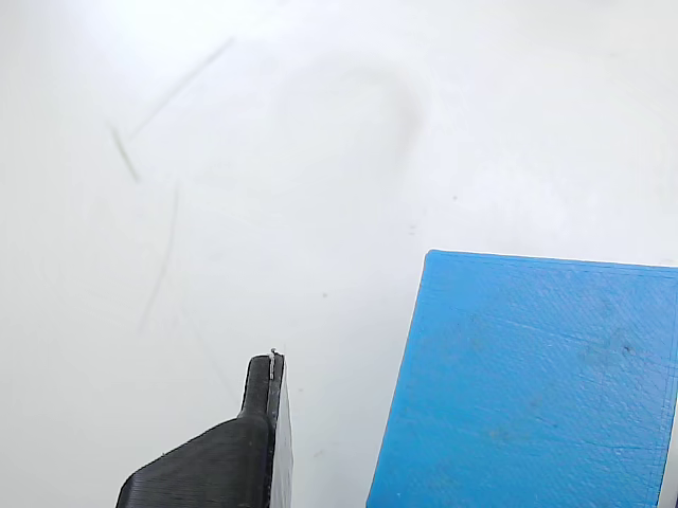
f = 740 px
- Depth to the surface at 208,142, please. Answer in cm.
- That's 23.3 centimetres.
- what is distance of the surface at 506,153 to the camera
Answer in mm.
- 193 millimetres from the camera.
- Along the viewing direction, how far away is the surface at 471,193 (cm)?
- It's 19.2 centimetres away.
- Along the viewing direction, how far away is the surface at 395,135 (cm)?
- It's roughly 20.9 centimetres from the lens.
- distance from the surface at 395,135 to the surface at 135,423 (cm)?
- Roughly 11.2 centimetres in a straight line.
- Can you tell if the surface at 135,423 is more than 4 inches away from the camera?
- Yes.
